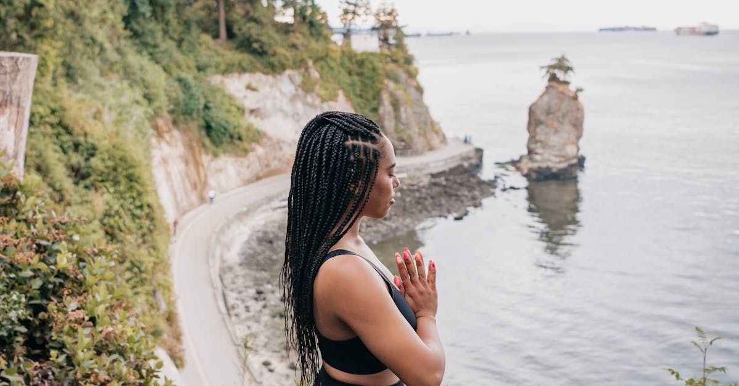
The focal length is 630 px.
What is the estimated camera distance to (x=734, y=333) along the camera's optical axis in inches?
1148

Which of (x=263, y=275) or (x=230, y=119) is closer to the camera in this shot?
(x=263, y=275)

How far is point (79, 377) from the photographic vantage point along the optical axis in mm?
4898

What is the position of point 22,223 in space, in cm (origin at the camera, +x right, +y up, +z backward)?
(-339, -29, -616)

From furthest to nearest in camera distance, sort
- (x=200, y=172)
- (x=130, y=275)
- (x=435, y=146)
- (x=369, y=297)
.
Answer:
1. (x=435, y=146)
2. (x=200, y=172)
3. (x=130, y=275)
4. (x=369, y=297)

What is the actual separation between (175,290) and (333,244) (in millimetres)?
20809

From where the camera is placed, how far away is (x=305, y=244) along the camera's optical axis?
2.50 meters

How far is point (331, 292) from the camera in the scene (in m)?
2.32

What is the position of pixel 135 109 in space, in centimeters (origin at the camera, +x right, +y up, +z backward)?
(-985, 350, -2659)

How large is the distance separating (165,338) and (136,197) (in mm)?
3447

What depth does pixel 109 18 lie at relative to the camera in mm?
28625

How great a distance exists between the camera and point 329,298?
2324mm

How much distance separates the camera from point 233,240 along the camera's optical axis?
32.1m

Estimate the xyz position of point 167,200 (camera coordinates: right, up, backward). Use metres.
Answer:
(-9.52, -0.35, -29.69)

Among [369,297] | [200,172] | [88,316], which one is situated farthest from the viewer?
[200,172]

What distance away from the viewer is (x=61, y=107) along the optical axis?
1484cm

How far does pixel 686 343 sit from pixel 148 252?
23.5 meters

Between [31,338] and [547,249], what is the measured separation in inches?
1470

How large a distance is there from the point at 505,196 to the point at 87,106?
3762 cm

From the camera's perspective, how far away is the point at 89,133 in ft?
48.4

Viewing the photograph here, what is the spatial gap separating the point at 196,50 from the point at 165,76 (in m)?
5.06

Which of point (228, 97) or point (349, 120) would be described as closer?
point (349, 120)

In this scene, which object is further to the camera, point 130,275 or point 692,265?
point 692,265
